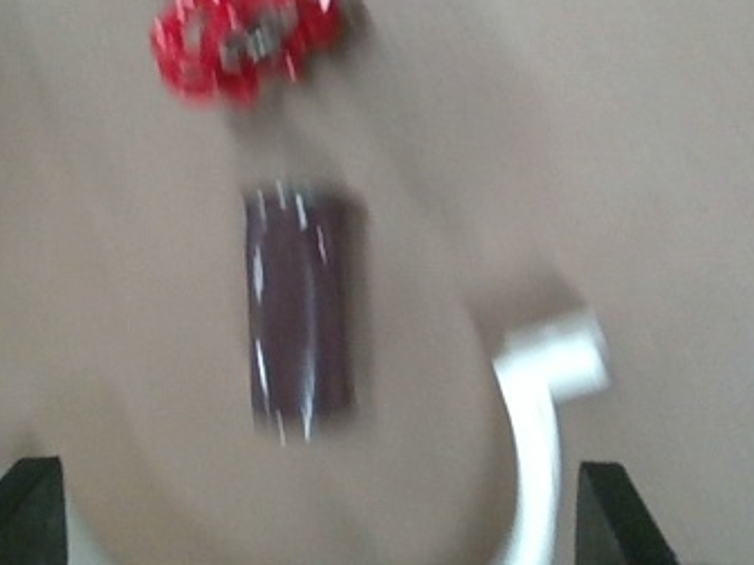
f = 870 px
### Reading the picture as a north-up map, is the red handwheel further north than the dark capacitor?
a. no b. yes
b

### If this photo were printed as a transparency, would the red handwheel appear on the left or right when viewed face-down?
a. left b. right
b

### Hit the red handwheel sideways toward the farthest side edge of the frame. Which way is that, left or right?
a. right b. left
a

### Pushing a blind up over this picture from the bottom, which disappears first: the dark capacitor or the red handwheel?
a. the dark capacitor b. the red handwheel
a

